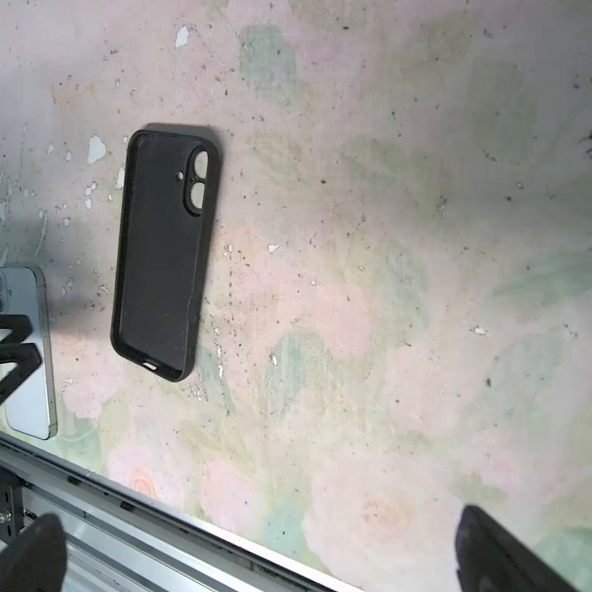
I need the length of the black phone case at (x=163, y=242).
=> 15.3cm
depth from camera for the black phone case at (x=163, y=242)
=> 27.5cm
